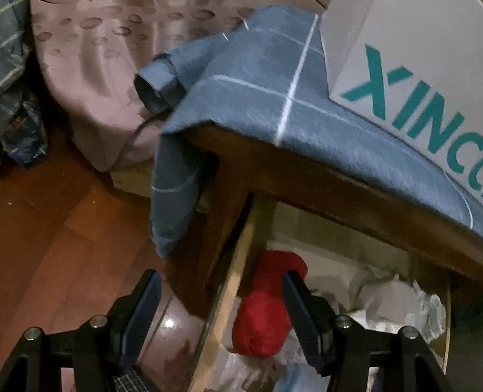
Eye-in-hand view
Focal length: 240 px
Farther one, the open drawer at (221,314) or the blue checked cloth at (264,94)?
The open drawer

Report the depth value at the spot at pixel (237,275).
21.7 cm

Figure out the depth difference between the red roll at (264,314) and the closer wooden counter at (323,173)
10.2 cm

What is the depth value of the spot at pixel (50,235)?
47.7 cm

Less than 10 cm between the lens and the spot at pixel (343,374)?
Yep

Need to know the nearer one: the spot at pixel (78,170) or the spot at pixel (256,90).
The spot at pixel (256,90)

